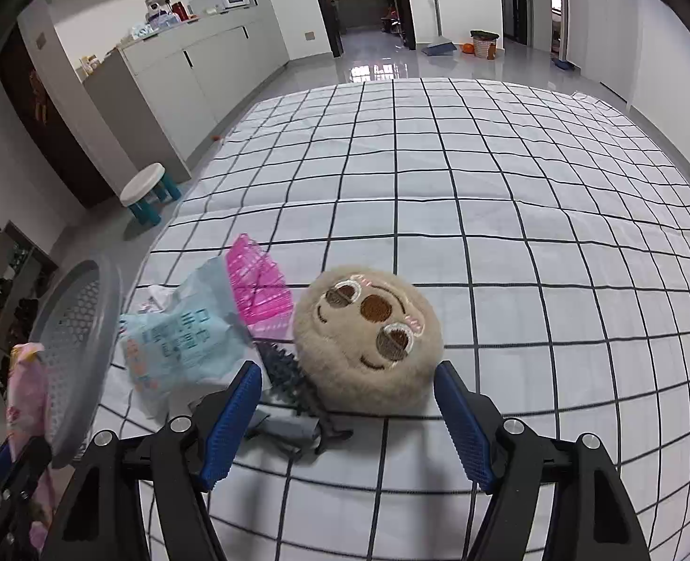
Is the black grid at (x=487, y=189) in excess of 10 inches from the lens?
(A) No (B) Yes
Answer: (A) No
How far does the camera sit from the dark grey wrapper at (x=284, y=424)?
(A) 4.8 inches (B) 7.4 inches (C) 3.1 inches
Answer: (A) 4.8 inches
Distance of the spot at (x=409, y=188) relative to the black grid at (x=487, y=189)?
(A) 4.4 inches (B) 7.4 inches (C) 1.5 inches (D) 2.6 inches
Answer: (D) 2.6 inches
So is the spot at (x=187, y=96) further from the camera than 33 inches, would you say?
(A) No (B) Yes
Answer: (B) Yes
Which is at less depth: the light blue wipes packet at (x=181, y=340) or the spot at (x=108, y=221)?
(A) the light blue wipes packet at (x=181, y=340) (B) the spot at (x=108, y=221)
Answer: (A) the light blue wipes packet at (x=181, y=340)
